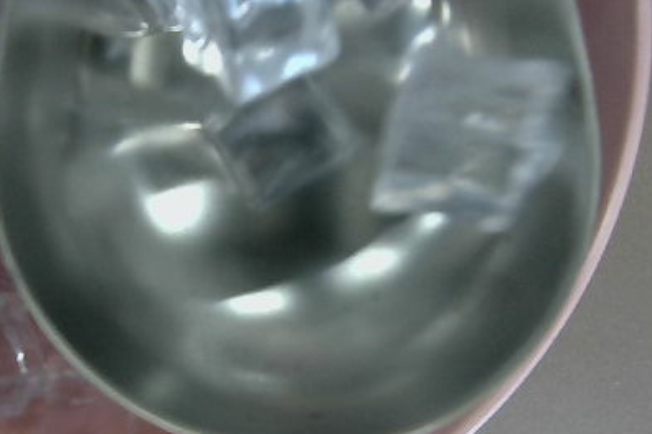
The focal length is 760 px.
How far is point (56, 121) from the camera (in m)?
0.135
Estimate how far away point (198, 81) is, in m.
0.143
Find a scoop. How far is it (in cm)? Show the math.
Location: (304, 332)
Edges: (7, 262), (580, 262)
Apparent span = 580 − 7 = 573 px
True span ≈ 9.8 cm
Distance = focal length × true span / apparent span = 760 × 9.8 / 573 = 13.0 cm
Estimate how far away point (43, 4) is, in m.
0.133
